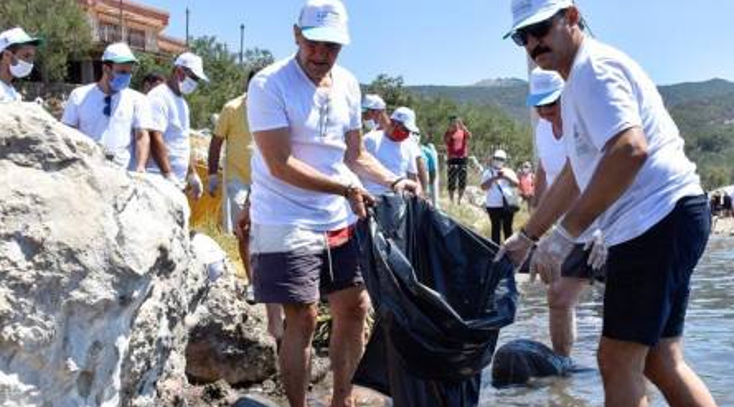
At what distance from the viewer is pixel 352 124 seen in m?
4.28

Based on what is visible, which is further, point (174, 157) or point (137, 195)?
point (174, 157)

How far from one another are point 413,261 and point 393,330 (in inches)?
13.8

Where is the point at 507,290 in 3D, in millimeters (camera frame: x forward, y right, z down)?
(3692, 539, 336)

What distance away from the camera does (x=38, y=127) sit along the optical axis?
2.57m

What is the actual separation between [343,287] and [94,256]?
68.1 inches

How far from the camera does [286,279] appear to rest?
3.93 m

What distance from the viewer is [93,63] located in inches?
1784

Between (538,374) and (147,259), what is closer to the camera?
(147,259)

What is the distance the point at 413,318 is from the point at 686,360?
3.25 m

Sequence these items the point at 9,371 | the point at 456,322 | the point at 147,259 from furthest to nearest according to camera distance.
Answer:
the point at 456,322
the point at 147,259
the point at 9,371

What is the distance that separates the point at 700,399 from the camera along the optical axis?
3.35 m

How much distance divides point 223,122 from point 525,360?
2.78m

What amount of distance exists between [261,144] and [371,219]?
584 millimetres

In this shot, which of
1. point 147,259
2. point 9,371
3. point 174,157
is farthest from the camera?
point 174,157

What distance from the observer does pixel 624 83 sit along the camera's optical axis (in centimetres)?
303

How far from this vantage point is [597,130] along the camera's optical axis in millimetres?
3009

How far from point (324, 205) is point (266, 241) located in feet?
0.93

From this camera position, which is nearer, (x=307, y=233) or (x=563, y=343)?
(x=307, y=233)

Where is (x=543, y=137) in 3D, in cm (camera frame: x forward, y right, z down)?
(547, 101, -38)

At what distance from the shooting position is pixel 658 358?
3343 mm

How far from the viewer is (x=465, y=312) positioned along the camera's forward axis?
12.2 feet

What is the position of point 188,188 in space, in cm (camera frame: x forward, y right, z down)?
(752, -136, -11)
